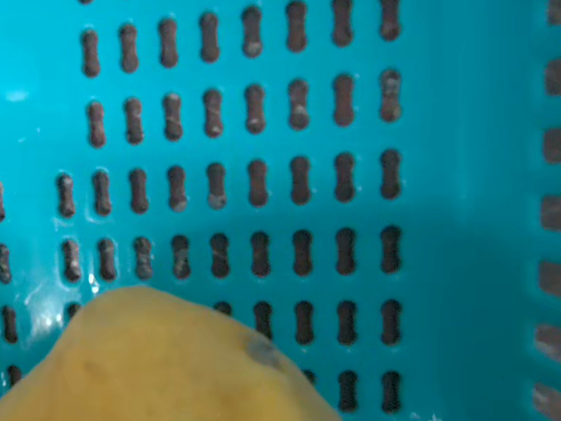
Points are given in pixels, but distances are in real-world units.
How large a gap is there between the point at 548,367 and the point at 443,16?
0.064m

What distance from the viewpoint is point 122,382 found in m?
0.067

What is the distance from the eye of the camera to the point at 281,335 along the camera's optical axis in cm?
11.4

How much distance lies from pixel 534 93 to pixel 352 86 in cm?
2.9

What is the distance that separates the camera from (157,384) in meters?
0.067

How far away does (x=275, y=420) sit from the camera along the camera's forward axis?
70 millimetres

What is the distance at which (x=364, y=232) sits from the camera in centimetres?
11.4

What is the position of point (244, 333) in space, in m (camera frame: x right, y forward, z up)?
(-0.006, 0.081, -0.019)

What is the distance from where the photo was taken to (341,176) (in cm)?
11.4

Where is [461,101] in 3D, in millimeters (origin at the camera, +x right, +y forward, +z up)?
(33, 112, 20)

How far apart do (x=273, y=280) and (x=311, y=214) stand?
16 millimetres

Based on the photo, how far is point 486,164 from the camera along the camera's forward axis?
11.0 centimetres

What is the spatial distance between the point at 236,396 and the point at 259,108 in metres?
0.061

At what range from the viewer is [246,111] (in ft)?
0.359

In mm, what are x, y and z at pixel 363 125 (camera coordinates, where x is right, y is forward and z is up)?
(15, 111, 16)

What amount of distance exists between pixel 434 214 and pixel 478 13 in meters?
0.037

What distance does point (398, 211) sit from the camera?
114mm

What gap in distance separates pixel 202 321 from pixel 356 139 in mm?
53
